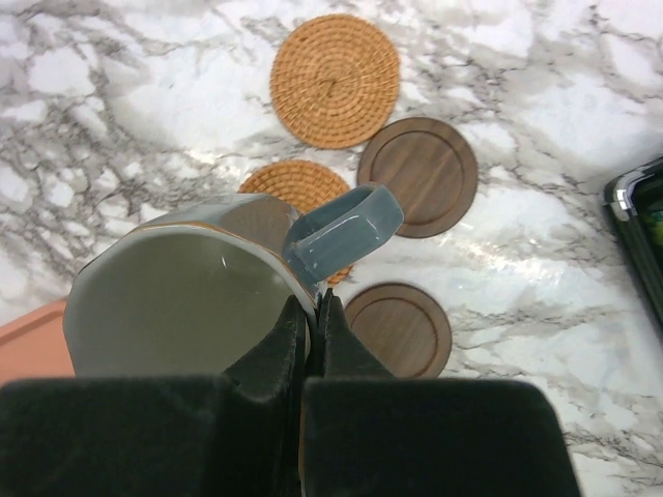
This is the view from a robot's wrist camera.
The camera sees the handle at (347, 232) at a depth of 5.0 in.
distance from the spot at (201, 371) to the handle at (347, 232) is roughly 3.5 in
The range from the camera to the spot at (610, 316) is 12.1 in.
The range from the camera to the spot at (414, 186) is 12.1 in.
